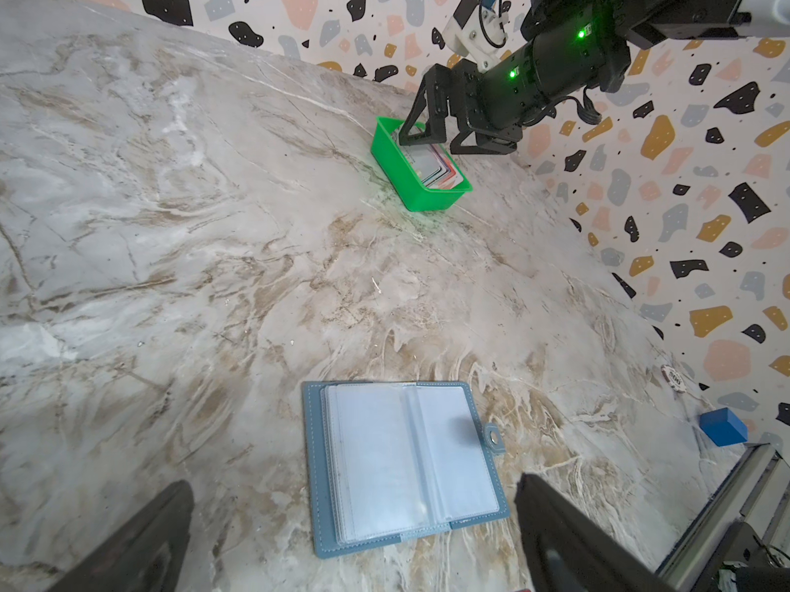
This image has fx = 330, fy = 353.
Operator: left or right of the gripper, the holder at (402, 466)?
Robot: Looks like right.
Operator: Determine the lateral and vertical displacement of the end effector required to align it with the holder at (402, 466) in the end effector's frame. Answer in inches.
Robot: The gripper should go 1 inch right and 4 inches down.
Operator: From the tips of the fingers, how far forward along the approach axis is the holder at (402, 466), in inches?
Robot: Close to 4 inches.
